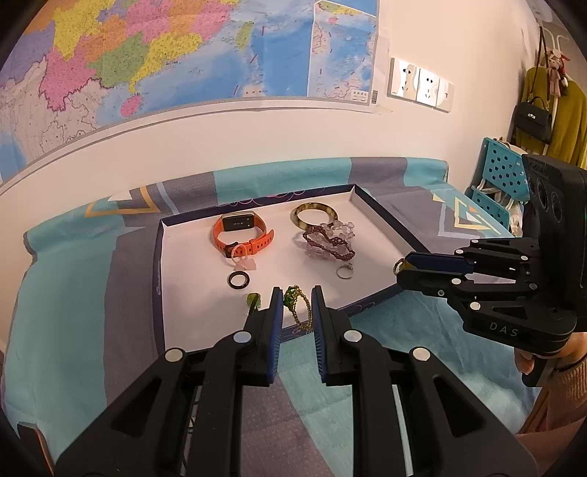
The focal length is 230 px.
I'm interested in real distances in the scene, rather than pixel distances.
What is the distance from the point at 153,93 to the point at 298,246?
299 mm

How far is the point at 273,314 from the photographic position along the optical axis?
95mm

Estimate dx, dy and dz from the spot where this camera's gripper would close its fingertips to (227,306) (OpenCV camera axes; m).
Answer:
(-0.065, 0.034, 0.074)

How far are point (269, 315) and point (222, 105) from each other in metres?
0.31

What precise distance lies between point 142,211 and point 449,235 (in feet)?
1.66

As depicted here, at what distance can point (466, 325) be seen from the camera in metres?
0.10

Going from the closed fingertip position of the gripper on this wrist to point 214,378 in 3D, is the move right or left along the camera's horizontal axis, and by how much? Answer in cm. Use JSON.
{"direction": "left", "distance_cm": 2.5}

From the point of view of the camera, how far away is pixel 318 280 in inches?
9.34

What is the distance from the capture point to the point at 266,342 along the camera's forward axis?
3.07 inches

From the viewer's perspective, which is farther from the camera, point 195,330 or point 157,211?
point 157,211

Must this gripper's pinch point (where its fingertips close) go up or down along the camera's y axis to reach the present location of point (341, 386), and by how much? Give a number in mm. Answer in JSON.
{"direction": "down", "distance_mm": 89}

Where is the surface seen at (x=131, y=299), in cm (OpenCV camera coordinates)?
(-17.9, 6.9, 19.2)

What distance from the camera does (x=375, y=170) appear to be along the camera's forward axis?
443mm

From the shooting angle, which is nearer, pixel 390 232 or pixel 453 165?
pixel 390 232

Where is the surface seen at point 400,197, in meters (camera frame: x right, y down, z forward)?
(0.197, -0.072, 0.386)

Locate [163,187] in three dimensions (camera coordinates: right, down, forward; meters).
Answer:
(-0.202, -0.075, 0.299)

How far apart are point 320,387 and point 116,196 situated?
0.38 meters

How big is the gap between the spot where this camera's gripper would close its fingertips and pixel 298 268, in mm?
118

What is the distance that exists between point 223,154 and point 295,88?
0.515 ft

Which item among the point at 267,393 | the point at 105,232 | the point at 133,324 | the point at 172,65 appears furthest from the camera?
the point at 105,232

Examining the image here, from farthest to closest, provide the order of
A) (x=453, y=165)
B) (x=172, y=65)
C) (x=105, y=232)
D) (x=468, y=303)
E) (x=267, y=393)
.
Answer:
(x=453, y=165), (x=105, y=232), (x=172, y=65), (x=267, y=393), (x=468, y=303)

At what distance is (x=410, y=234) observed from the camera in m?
0.27

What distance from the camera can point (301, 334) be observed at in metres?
0.18

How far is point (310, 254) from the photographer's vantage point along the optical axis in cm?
26.6

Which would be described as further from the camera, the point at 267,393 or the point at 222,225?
the point at 222,225

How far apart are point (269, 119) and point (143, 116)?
199mm

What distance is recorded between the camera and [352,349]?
0.236 ft
